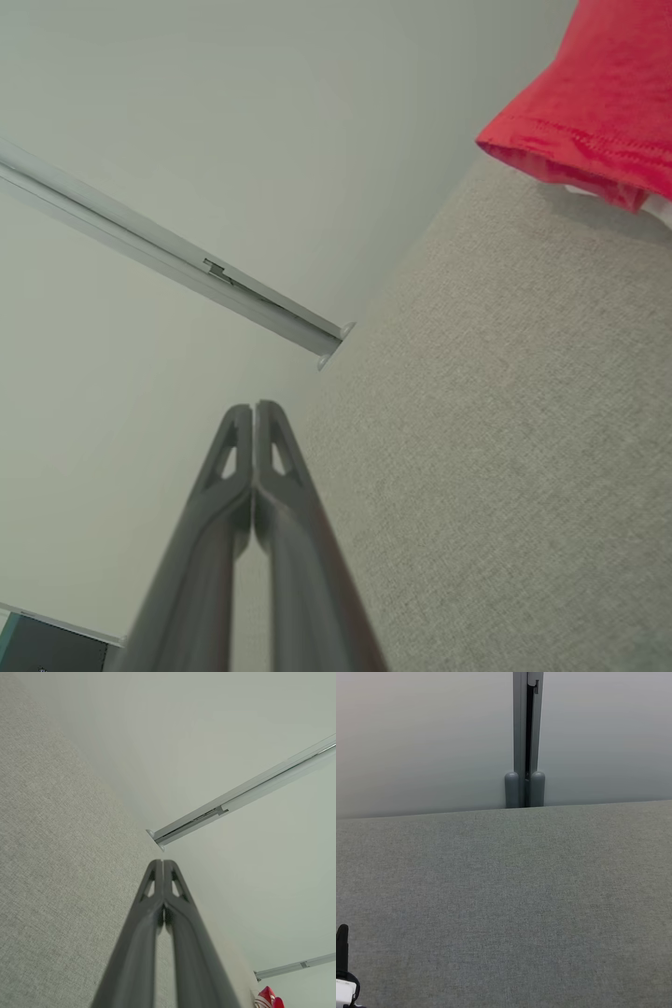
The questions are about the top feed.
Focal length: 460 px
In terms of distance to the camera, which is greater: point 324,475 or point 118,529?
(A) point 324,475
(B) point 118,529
(B)

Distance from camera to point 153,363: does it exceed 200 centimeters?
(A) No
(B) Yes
(A)

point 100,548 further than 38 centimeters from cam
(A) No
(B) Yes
(B)

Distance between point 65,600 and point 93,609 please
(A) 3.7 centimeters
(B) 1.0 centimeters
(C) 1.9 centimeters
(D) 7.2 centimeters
(D)

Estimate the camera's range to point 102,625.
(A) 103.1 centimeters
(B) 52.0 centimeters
(A)

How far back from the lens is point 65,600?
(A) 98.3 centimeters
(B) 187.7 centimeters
(A)

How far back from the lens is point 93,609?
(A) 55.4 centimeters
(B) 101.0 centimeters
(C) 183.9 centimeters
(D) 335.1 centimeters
(B)

